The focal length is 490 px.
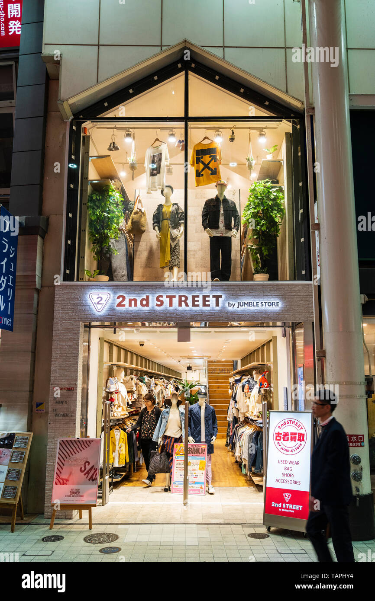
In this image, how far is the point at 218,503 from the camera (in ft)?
24.7

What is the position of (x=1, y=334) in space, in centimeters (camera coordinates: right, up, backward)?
(-274, -51, -726)

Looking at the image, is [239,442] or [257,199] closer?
[257,199]

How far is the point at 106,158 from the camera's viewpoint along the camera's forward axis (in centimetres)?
818

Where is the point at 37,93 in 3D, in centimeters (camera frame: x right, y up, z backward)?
(-239, 330, -783)

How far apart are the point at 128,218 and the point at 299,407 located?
4064 mm

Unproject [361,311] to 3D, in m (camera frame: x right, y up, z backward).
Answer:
(2.36, -0.14, -6.64)

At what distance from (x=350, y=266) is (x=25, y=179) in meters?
5.00

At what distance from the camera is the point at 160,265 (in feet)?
25.4

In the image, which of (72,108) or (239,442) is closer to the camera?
(72,108)

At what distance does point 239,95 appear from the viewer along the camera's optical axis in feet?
26.5

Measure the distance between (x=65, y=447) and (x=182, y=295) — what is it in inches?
105

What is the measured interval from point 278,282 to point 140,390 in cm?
532

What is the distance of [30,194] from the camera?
24.8 ft

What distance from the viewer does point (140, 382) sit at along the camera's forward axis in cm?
1215

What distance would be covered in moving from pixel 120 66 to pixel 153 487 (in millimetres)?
7063

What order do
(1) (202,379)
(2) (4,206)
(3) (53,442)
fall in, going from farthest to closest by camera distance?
(1) (202,379)
(2) (4,206)
(3) (53,442)

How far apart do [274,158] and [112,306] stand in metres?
3.67

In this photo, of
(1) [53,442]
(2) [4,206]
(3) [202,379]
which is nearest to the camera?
(1) [53,442]

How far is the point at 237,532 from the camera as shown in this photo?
6.04 meters

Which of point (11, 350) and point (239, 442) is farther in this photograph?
point (239, 442)

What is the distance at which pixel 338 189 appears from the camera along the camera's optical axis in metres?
6.21

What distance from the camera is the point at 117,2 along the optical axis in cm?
785
